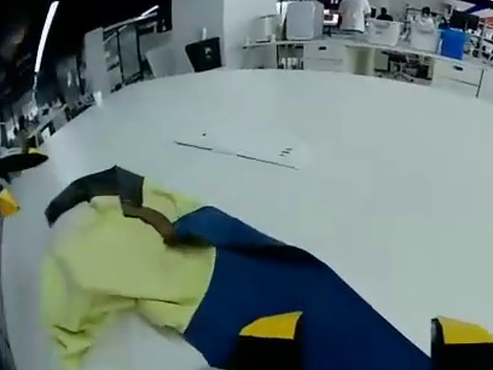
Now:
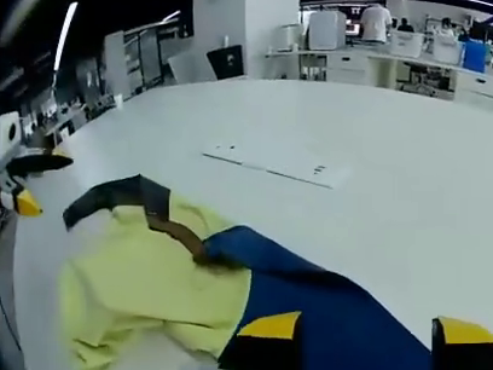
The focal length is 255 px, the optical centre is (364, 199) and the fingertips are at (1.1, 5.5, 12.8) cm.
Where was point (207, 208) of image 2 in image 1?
[179, 193]
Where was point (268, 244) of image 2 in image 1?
[234, 223]
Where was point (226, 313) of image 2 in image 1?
[192, 290]
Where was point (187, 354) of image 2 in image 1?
[155, 331]
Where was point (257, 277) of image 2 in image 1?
[221, 253]
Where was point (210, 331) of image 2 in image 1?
[177, 307]
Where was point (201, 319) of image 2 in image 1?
[169, 296]
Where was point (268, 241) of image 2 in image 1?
[234, 220]
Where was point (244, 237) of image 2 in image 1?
[211, 217]
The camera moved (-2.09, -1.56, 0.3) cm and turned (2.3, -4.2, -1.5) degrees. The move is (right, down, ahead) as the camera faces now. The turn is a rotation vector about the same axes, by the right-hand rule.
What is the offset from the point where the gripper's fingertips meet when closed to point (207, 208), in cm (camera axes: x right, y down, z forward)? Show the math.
Match in image 1: (179, 193)
Lens distortion: too large to triangulate
Depth by eye ≈ 28.3 cm
Right of the camera ≈ -20.2 cm
Down from the camera ≈ 1.2 cm
From the fingertips = (right, down, depth) - fingertips = (-20.2, 1.2, 28.3) - (1.1, 5.5, 12.8) = (-21.3, -4.3, 15.5) cm
Between the fingers? no
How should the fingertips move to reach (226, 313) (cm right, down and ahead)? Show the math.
Match in image 1: (192, 290)
Lens distortion: too large to triangulate
Depth by eye ≈ 18.5 cm
Right of the camera ≈ -12.2 cm
Down from the camera ≈ 10.1 cm
From the fingertips = (right, down, depth) - fingertips = (-12.2, 10.1, 18.5) - (1.1, 5.5, 12.8) = (-13.3, 4.6, 5.7) cm
Between the fingers? no
